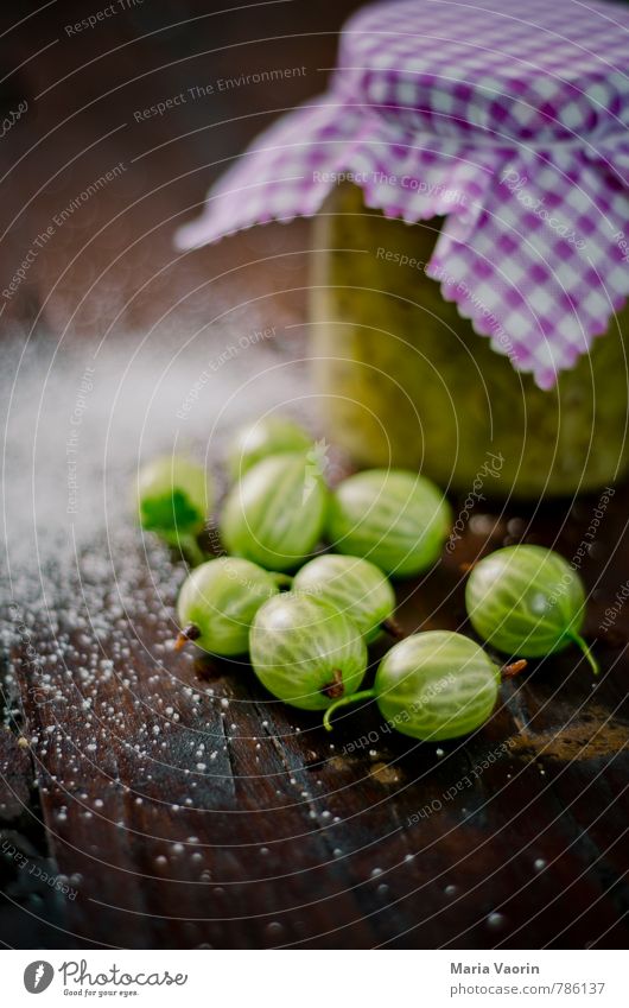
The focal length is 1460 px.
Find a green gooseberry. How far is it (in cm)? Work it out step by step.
Location: (433, 688)
Endpoints: (326, 711), (519, 669)
Size in pixels = √((519 - 326)² + (711 - 669)²) = 198 px
True size ≈ 3.0 cm
Distance from the camera = focal length × true size / size in pixels = 1460 × 3.0 / 198 = 22.1 cm
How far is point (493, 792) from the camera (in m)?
0.22
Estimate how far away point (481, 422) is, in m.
0.27
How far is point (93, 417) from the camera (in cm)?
29.5
